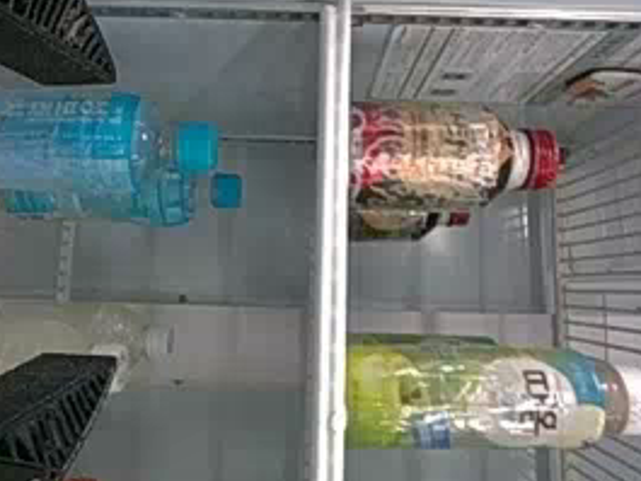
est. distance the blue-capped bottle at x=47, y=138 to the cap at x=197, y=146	0.087 m
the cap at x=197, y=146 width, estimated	0.023 m
